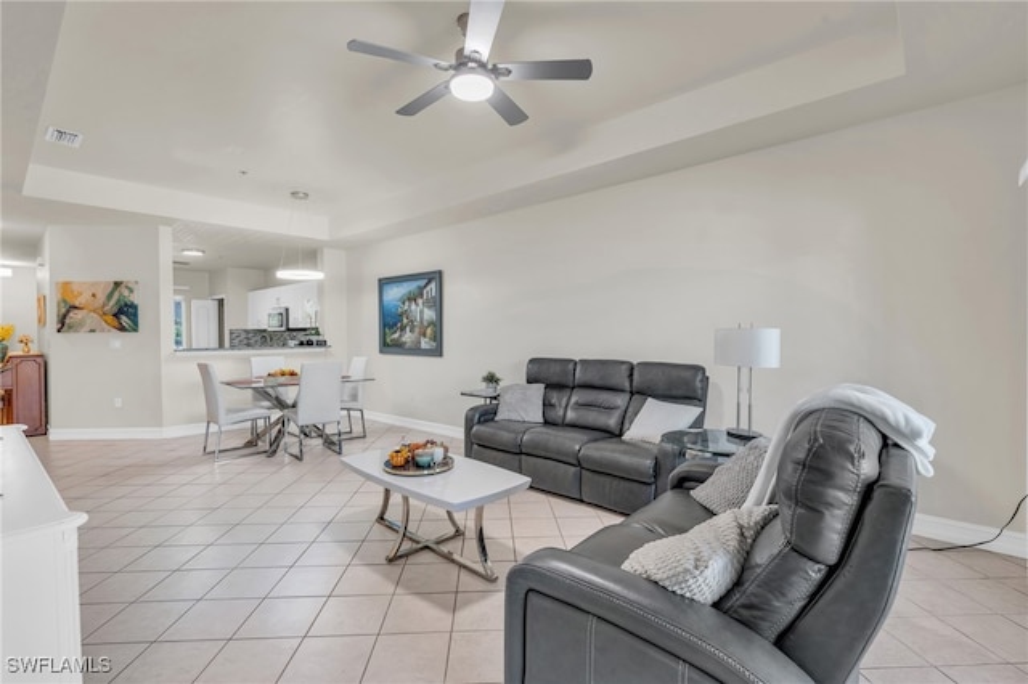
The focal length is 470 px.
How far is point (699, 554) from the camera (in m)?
1.20
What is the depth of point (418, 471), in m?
2.53
